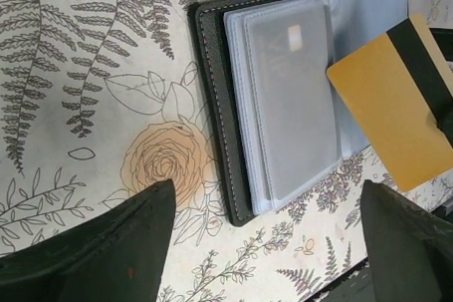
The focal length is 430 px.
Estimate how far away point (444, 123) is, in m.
0.22
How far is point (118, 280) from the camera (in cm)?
9.4
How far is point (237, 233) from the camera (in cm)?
21.4
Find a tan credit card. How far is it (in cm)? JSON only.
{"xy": [395, 83], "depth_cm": 21.9}
